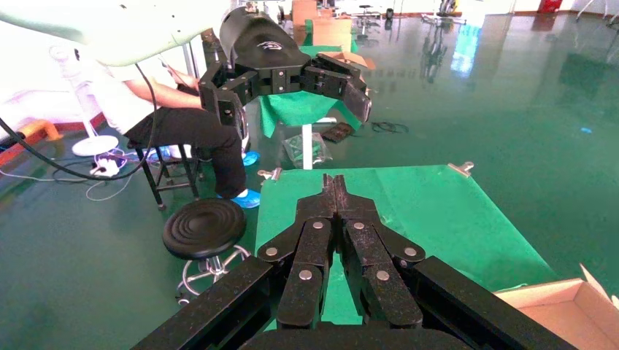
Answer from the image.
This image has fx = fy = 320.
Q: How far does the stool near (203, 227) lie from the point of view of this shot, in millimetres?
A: Its depth is about 1160 millimetres.
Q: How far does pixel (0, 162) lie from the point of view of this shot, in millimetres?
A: Its depth is about 2422 millimetres.
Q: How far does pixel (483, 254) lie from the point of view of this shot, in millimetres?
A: Its depth is about 666 millimetres.
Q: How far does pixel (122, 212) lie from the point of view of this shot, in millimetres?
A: Its depth is about 1893 millimetres.
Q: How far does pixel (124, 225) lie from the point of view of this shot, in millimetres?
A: Its depth is about 1793 millimetres.
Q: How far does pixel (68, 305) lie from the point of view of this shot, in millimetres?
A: Its depth is about 1360 millimetres.
